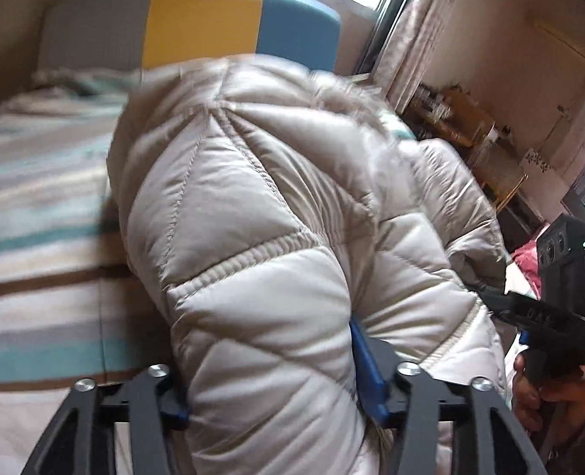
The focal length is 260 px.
I'd like the distance from the camera to the jacket at pixel (x=267, y=276). Use cm. -> About 8.0 centimetres
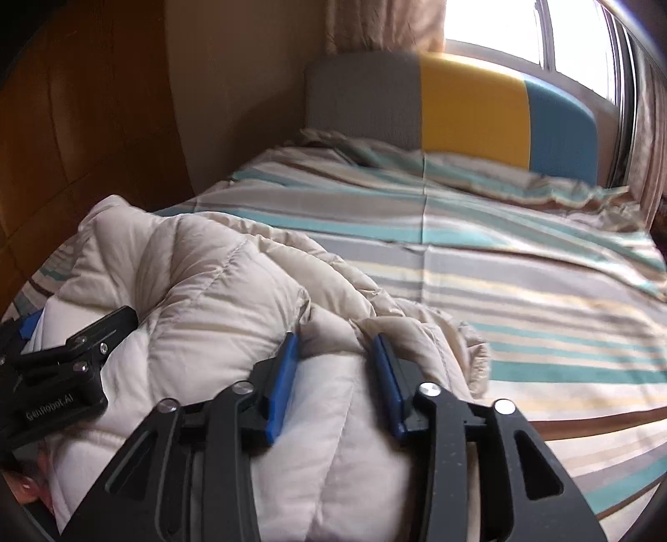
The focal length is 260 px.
I'd like the distance from the camera to pixel (x=144, y=158). Use cm. -> About 98.5 centimetres
